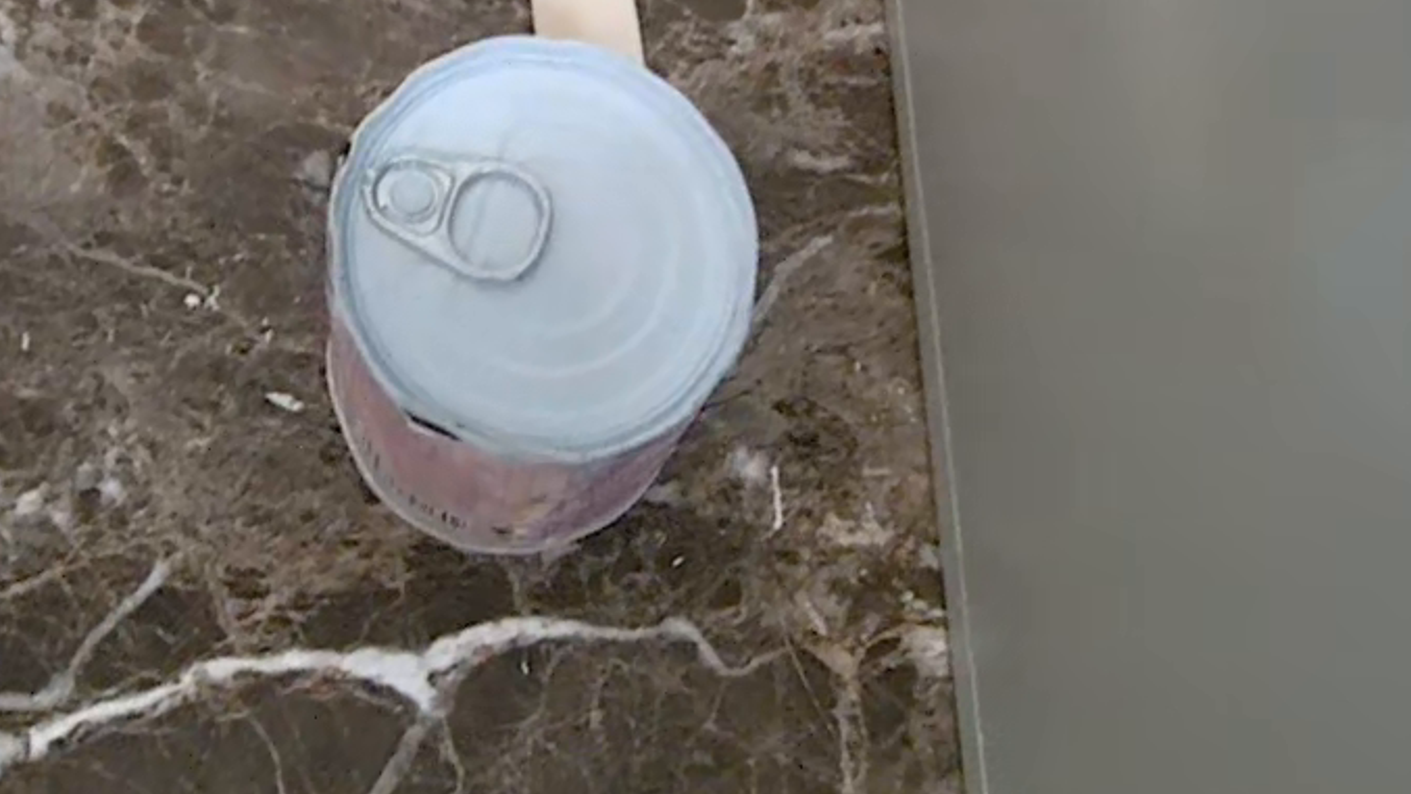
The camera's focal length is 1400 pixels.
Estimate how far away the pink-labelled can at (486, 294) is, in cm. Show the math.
Actual size ≈ 7.3 cm
Endpoints: (330, 294), (755, 294)
Size in the image = 755 − 330 = 425 px
Distance = focal length × actual size / size in the image = 1400 × 7.3 / 425 = 24.0 cm
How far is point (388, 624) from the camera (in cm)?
27.1
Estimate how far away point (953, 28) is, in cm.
30.6
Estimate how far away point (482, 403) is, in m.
0.230
